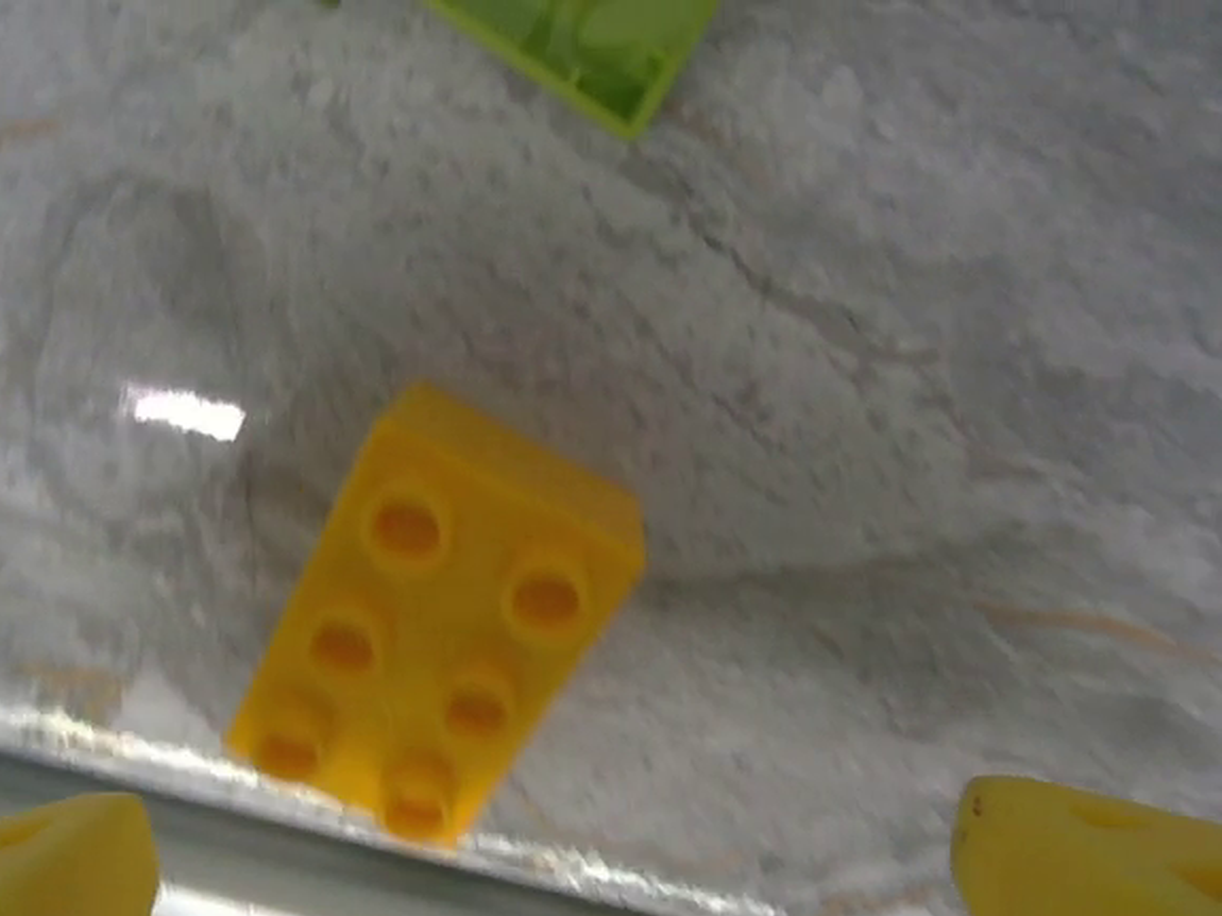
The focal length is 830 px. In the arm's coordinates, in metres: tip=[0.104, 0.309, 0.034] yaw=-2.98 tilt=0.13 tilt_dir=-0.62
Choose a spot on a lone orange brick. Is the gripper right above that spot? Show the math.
Lone orange brick: at (436, 617)
Where the gripper would land: (568, 701)
Offset right in the picture ≈ -0.013 m
Offset up in the picture ≈ 0.024 m
Picture right, in the arm's axes = (cos(yaw), sin(yaw)) = (cos(-2.98), sin(-2.98)) = (-0.987, -0.161)
Picture up, in the arm's axes = (-sin(yaw), cos(yaw)) = (0.161, -0.987)
Move = offset right · picture right + offset up · picture up = -0.013 · (-0.987, -0.161) + 0.024 · (0.161, -0.987) = (0.017, -0.022) m
New position = tip + move = (0.104, 0.309) + (0.017, -0.022) = (0.121, 0.287) m
Length of the move = √(0.017² + (-0.022)²) = 0.028 m
Lined up (within 0.02 m)? 0.028 ≥ 0.02, so no
